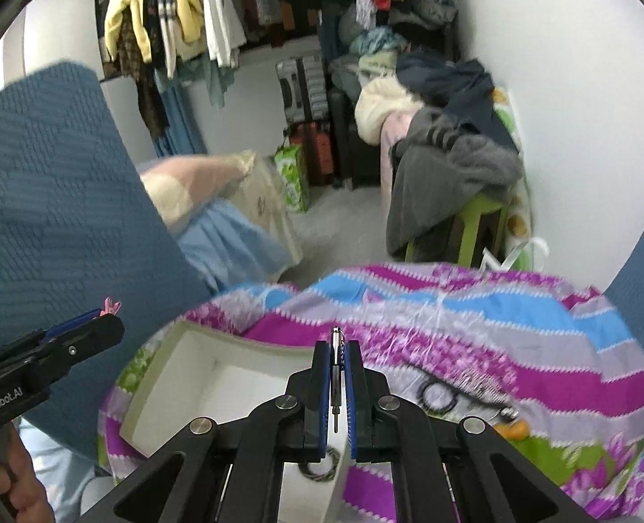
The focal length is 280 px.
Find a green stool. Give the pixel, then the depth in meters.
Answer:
(475, 221), 0.644 meters

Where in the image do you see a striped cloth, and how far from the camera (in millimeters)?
(515, 337), 314 millimeters

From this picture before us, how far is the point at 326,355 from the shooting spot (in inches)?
4.09

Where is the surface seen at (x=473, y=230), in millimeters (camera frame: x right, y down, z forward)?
(409, -90, 661)

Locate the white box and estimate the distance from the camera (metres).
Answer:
(174, 382), 0.303 metres

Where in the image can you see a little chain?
[334, 373]

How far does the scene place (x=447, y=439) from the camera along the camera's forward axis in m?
0.060

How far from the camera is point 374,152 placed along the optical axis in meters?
1.415

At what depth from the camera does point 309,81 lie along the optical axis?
1.287 meters

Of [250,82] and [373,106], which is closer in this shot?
[373,106]

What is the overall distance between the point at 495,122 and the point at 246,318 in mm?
949

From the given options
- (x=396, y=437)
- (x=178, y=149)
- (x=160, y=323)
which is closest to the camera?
(x=396, y=437)

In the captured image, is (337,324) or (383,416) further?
(337,324)

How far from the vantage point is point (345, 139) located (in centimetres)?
141.1

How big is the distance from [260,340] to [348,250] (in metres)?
0.876

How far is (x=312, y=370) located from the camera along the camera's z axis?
94 mm

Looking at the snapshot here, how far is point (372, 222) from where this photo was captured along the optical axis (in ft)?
4.479

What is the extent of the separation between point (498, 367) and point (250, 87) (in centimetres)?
229.8

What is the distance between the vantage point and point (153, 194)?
0.399 meters

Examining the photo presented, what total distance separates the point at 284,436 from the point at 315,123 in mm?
1627

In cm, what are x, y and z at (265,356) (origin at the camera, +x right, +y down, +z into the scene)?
(-6.5, 10.7, 29.5)
